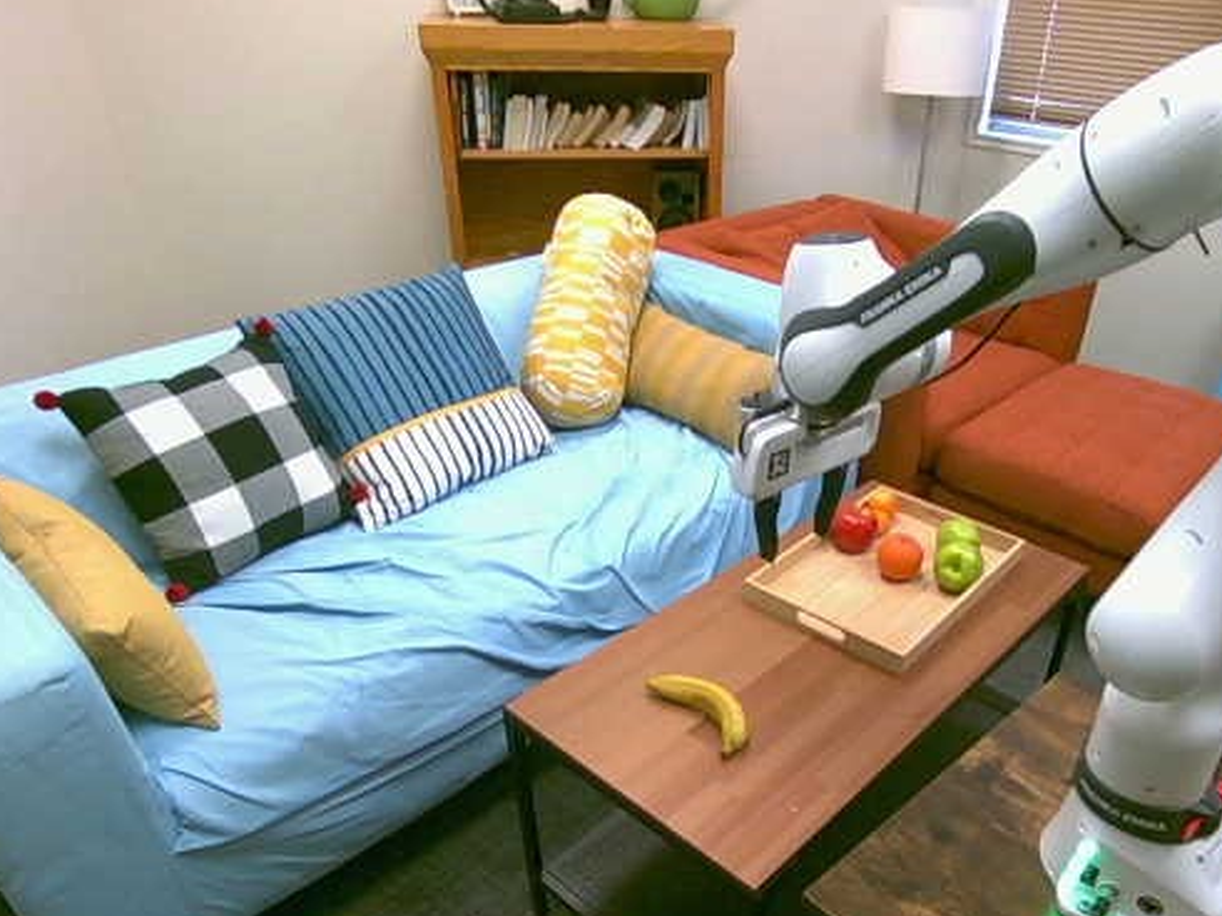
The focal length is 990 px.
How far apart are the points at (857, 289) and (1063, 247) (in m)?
0.236
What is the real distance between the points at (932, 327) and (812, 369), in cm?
11.4
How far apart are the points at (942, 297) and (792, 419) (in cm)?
27.0
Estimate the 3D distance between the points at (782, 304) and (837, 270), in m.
0.068
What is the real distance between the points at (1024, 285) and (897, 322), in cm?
10.2
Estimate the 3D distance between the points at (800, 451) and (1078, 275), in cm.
35.7
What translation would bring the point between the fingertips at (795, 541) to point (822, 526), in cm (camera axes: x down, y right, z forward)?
-1.8, 3.4, 1.5
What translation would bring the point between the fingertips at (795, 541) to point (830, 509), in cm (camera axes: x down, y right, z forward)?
-3.8, 4.0, -0.3
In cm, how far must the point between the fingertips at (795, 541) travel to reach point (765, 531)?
6.3
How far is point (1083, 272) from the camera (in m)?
0.754
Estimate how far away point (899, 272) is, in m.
0.794
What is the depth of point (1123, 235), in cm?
71.8
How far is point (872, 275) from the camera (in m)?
0.922
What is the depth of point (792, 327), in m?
0.878
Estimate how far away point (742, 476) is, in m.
1.023
